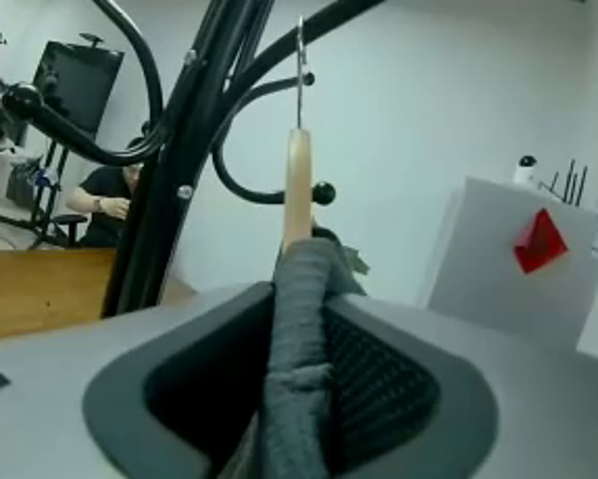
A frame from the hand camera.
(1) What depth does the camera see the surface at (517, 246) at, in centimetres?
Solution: 86.6
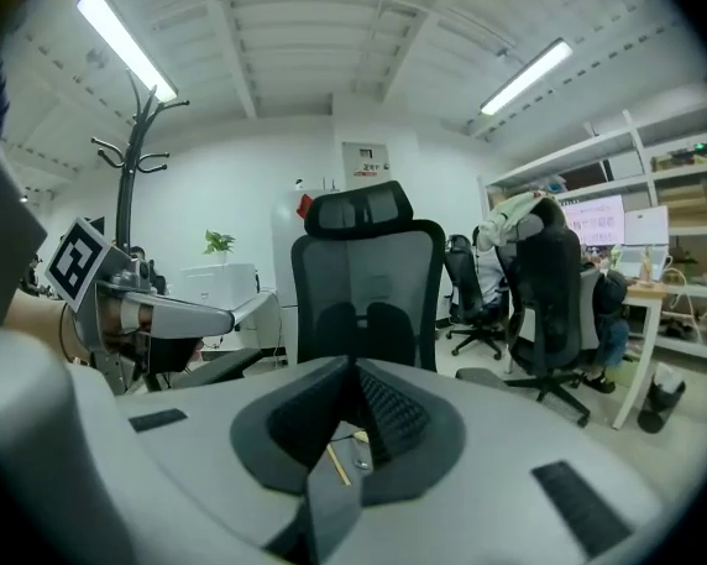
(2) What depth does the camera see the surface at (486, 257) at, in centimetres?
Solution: 138.6
